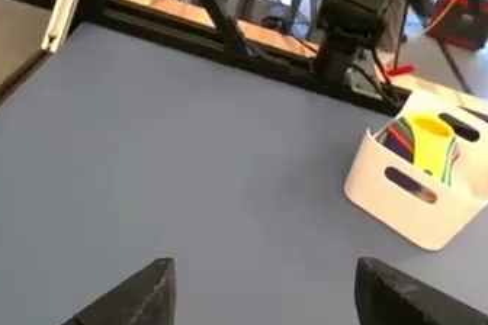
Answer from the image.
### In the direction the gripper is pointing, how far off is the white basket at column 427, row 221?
Roughly 13.6 in ahead of the tips.

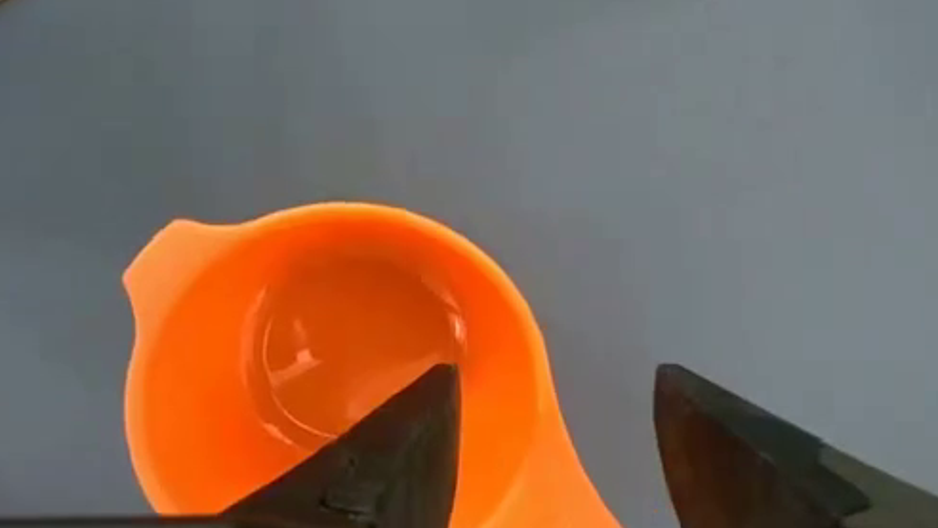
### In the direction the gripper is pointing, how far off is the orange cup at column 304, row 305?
Roughly 1.7 in ahead of the tips.

